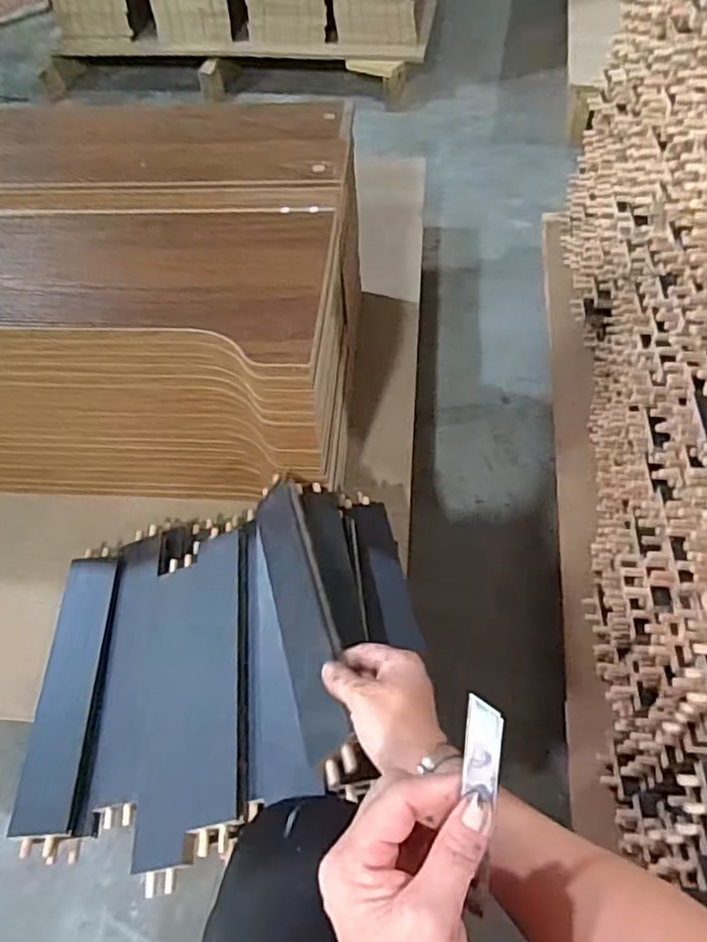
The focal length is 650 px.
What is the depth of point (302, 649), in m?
0.573
